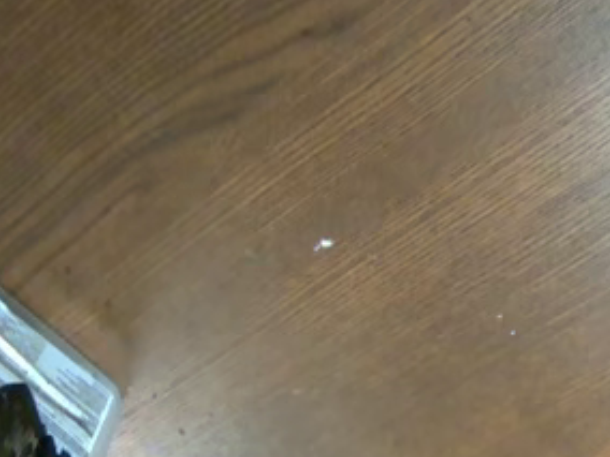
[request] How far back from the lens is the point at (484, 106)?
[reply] Maybe 24.1 centimetres.
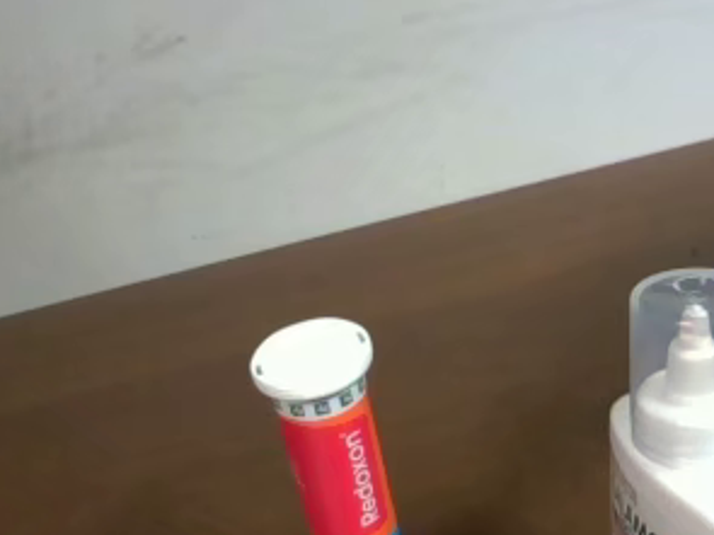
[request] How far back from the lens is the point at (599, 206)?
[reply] Maybe 58.3 centimetres.
